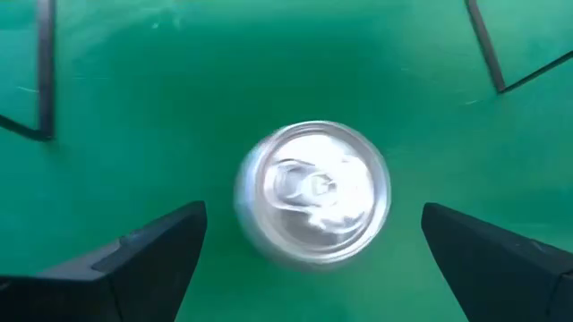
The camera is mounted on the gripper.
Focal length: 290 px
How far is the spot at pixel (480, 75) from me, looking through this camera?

about 28.0 centimetres

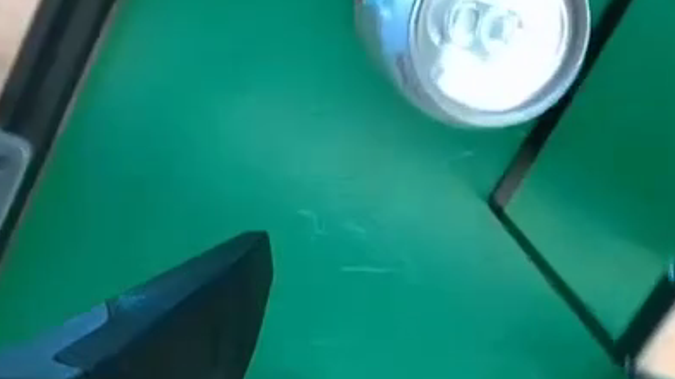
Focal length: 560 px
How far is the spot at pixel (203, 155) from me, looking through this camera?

about 28.8 centimetres

